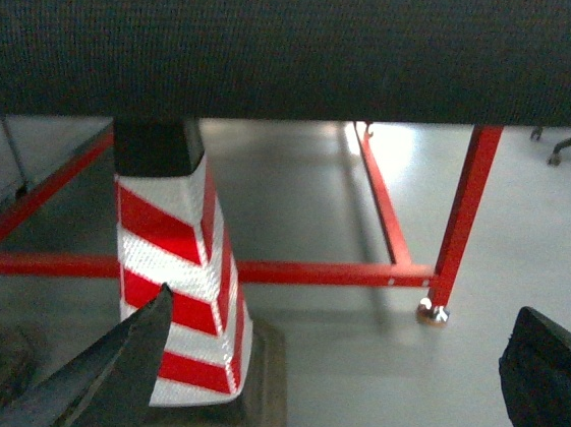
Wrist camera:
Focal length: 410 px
distance from camera to the surface at column 408, row 97 (cm) = 13.9
the surface at column 60, row 83 depth (cm) = 13.6
est. distance the surface at column 19, row 40 to the surface at column 201, row 26 (cm) = 5.6
